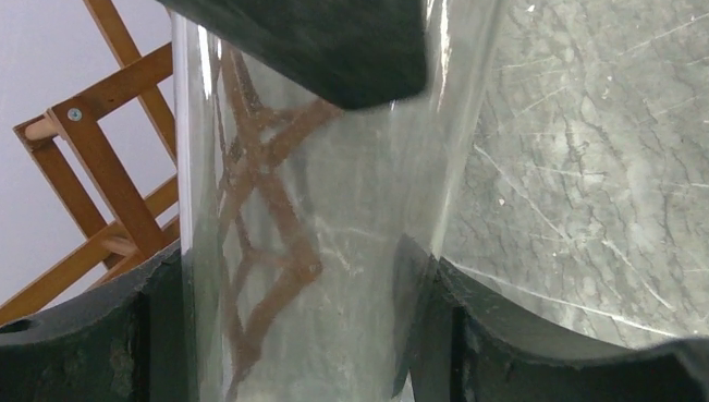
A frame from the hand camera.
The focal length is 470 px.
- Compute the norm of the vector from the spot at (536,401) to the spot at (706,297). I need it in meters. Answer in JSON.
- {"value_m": 0.224}
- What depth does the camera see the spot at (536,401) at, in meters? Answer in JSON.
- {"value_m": 0.063}
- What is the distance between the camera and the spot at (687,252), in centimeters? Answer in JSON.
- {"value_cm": 24.1}
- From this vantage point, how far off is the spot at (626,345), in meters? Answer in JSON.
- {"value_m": 0.257}
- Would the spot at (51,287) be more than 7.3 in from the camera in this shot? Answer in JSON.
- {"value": true}
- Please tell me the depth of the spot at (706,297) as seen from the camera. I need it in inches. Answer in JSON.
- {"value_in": 9.2}
